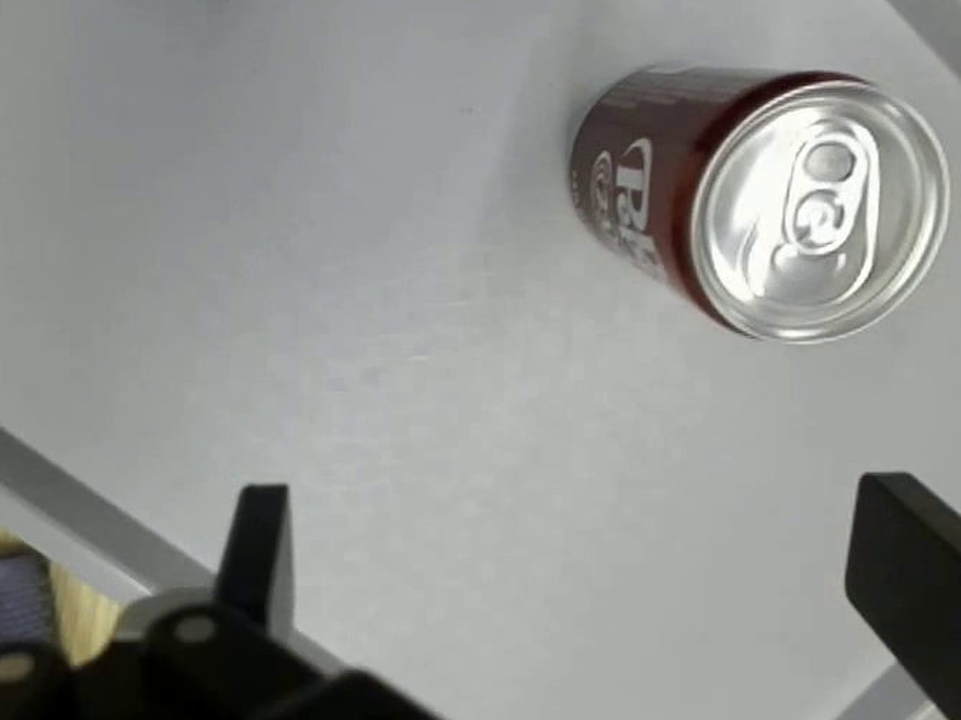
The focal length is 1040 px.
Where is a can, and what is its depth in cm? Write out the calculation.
Pixel: (757, 176)
Endpoints: (755, 337), (762, 71)
Span in the image = sqrt((762 - 755)^2 + (337 - 71)^2) = 266 px
Real span: about 5.5 cm
Depth = focal length * real span / span in the image = 1040 * 5.5 / 266 = 21.5 cm
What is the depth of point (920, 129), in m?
0.212
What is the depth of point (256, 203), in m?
0.308
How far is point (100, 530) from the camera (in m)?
0.329
